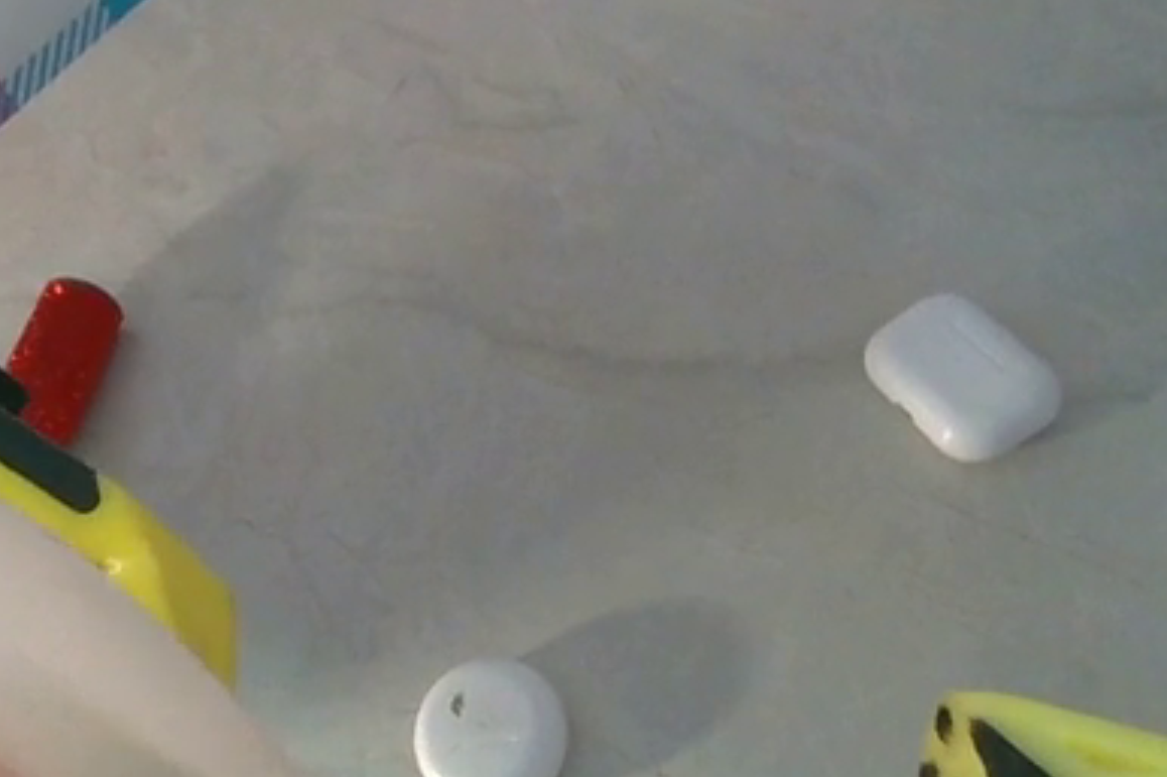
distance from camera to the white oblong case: 15 inches
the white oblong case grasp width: 2 inches
